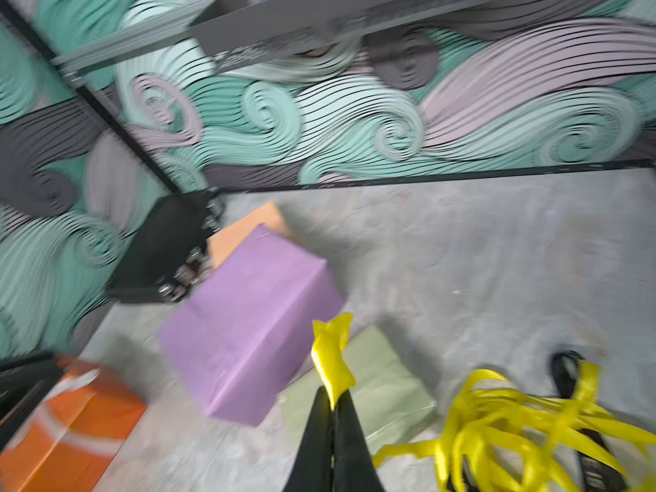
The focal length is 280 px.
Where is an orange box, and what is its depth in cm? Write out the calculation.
Position in the image: (269, 212)
Endpoints: (208, 248), (284, 219)
Size in the image = sqrt((284 - 208)^2 + (248 - 219)^2) = 81 px
Physical size ≈ 17.2 cm
Depth = focal length * physical size / size in the image = 280 * 17.2 / 81 = 59.5 cm
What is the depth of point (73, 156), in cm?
67.3
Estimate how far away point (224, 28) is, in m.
0.385
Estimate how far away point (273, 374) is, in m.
0.404
